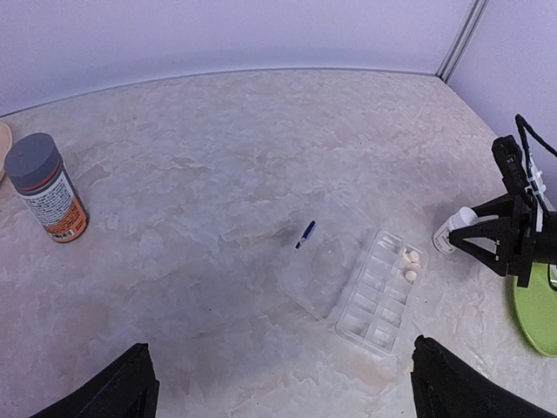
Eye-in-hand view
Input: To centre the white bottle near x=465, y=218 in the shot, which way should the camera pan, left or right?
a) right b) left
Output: a)
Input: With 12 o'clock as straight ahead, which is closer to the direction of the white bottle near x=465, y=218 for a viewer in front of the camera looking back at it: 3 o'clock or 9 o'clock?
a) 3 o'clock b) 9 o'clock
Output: b)
